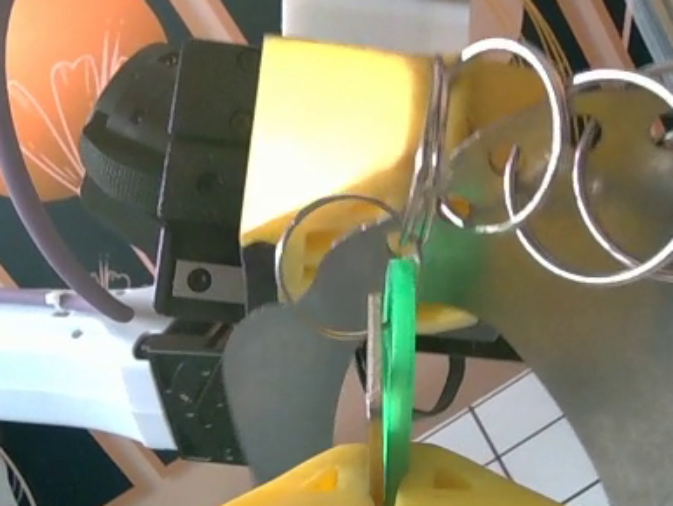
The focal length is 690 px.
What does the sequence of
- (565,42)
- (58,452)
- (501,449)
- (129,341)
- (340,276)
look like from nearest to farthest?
(340,276) → (129,341) → (501,449) → (565,42) → (58,452)

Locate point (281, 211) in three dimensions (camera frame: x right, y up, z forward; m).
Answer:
(-0.008, 0.006, 0.108)

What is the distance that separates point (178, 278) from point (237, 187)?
0.099ft

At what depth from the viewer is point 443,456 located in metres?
0.086

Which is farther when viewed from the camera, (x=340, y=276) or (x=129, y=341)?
(x=129, y=341)

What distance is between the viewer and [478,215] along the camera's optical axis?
9.4 centimetres

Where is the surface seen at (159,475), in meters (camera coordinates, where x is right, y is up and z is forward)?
(-0.207, -0.261, 0.826)

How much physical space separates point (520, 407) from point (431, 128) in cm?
67.9

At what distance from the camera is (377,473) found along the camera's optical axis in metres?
0.081

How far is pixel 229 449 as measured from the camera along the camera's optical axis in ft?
0.914

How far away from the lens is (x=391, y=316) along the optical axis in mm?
81

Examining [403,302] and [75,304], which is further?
[75,304]

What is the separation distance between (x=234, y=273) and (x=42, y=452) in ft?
2.406

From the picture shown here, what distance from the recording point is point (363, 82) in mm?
99

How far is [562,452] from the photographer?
622 millimetres

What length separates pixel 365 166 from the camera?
0.312 ft

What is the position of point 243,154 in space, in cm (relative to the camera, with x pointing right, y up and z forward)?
(-2.2, 2.3, 16.4)

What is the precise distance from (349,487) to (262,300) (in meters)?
0.057

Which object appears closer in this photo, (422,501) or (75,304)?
(422,501)

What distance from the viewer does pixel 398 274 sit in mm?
81

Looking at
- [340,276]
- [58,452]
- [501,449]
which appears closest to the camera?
[340,276]

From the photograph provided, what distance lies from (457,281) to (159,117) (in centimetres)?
15.1

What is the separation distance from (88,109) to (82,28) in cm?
8.0
